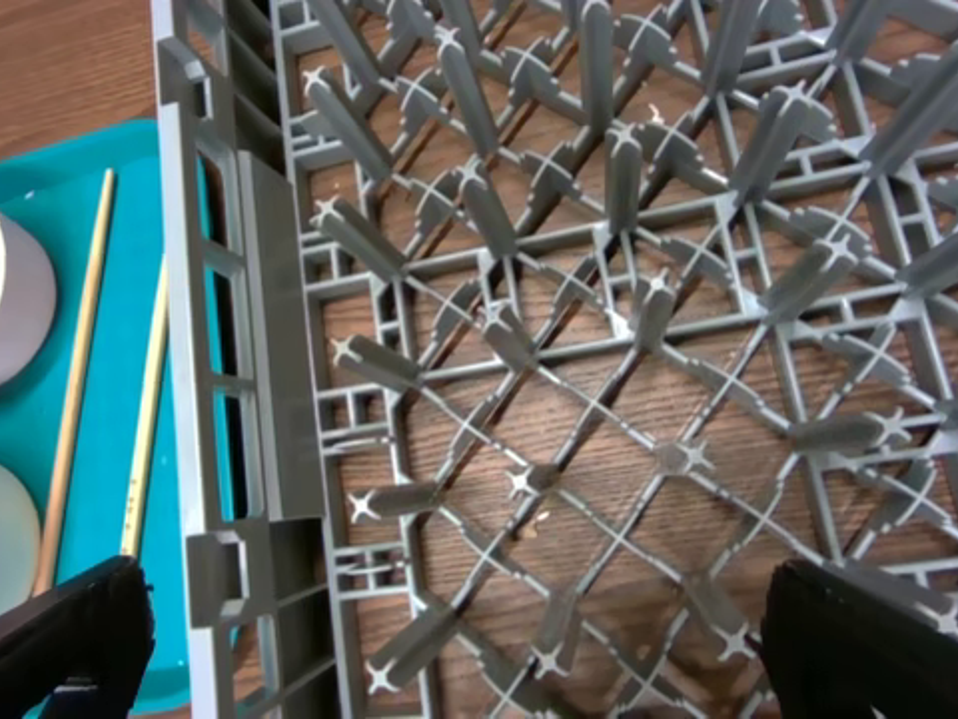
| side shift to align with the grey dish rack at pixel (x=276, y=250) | 0.08m left. |
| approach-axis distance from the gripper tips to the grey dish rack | 0.21m. |
